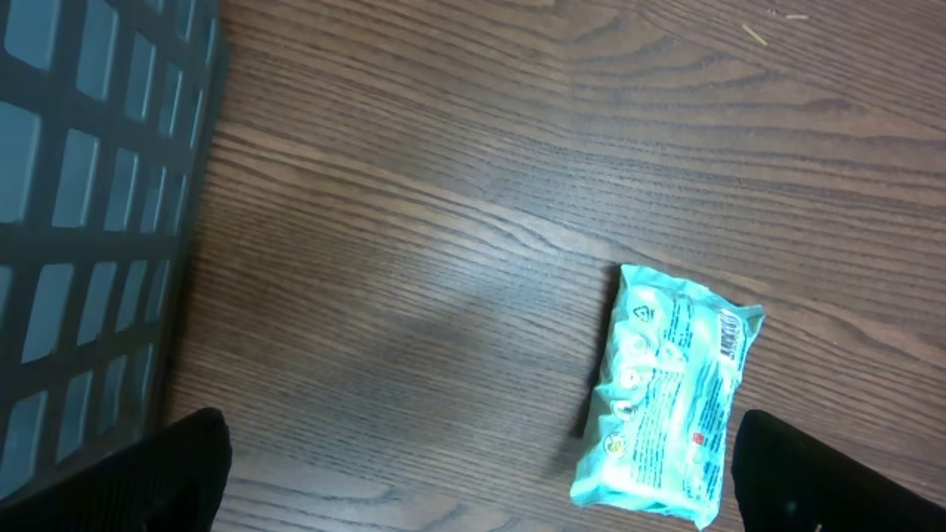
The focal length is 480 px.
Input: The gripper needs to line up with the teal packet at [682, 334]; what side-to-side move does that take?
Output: right: 109mm
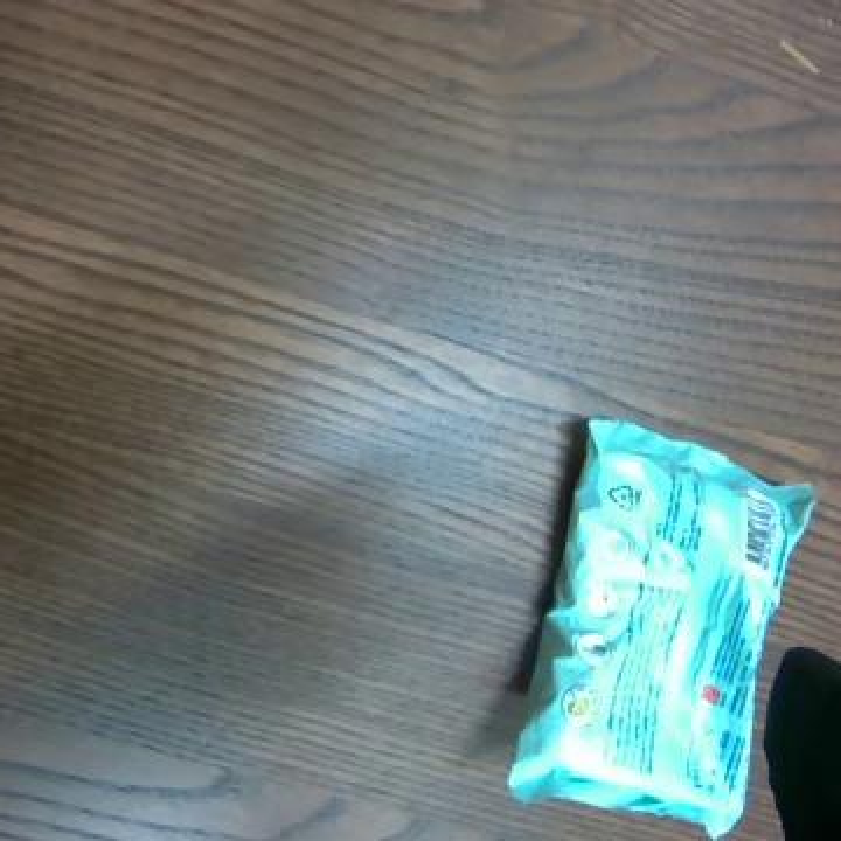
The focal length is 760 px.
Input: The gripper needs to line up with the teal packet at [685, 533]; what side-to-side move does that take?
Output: right: 109mm
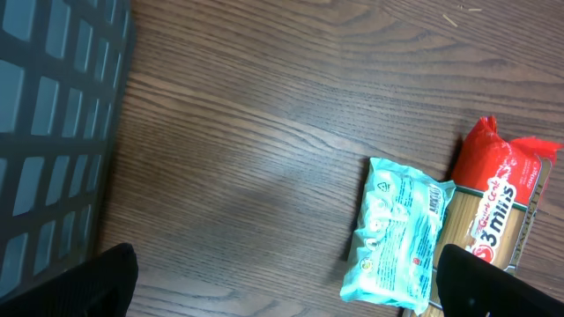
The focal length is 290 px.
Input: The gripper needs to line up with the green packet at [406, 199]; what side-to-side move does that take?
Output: right: 109mm
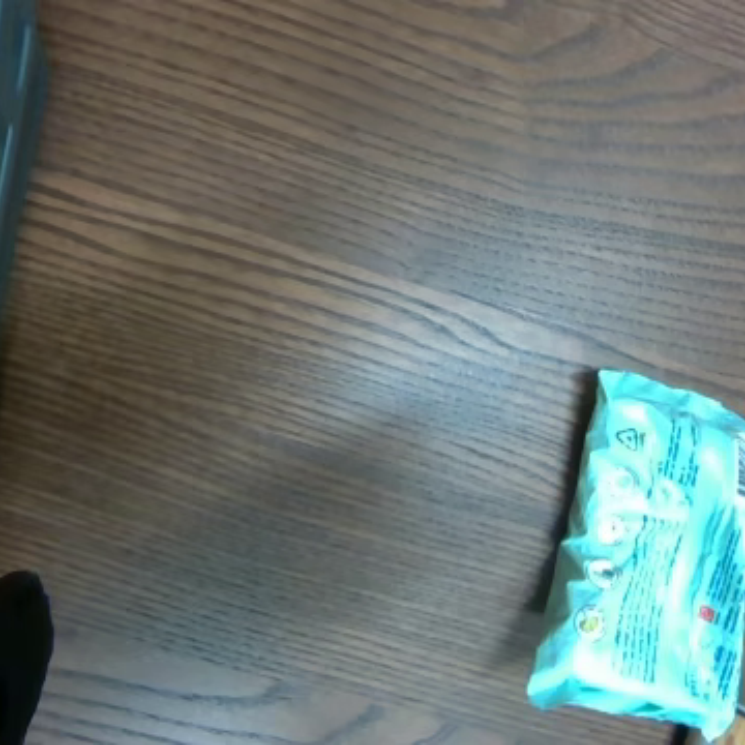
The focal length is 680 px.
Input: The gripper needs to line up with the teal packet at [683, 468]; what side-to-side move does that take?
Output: right: 109mm
